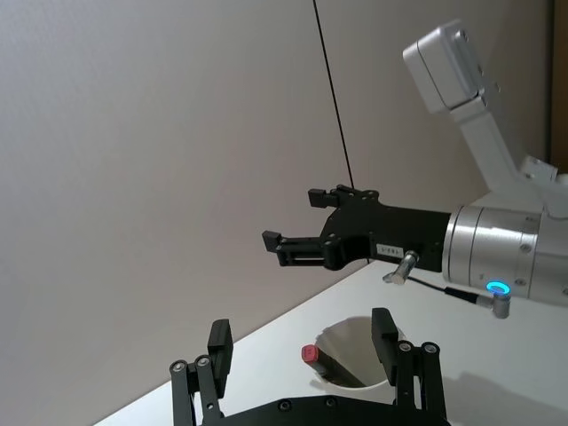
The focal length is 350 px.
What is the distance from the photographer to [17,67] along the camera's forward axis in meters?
0.346

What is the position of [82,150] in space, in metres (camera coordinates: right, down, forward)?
(-0.226, -0.064, 0.387)

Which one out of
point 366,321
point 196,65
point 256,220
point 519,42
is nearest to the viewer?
point 366,321

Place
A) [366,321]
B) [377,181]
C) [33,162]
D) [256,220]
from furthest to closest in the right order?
[377,181]
[256,220]
[33,162]
[366,321]

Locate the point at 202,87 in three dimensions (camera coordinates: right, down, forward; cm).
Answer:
(-10.4, -15.1, 43.7)

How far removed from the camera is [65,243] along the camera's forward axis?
397 mm

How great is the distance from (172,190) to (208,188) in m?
0.046

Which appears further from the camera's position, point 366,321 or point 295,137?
point 295,137

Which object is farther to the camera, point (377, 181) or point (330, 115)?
point (377, 181)

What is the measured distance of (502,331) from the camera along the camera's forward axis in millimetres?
421

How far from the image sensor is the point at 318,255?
10.72 inches

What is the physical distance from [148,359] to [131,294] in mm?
101

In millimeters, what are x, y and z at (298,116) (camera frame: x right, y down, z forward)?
(19, -132, 508)

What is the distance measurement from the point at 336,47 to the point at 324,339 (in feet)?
1.342

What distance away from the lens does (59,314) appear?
1.334 feet

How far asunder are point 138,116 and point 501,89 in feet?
2.305

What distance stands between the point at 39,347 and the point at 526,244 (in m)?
0.492

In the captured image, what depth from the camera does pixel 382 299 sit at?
0.527m

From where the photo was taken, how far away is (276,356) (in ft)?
1.565

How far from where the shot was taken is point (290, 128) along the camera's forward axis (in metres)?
0.506

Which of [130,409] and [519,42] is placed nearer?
[130,409]

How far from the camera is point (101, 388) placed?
44.7cm

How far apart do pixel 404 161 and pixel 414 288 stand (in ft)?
0.754
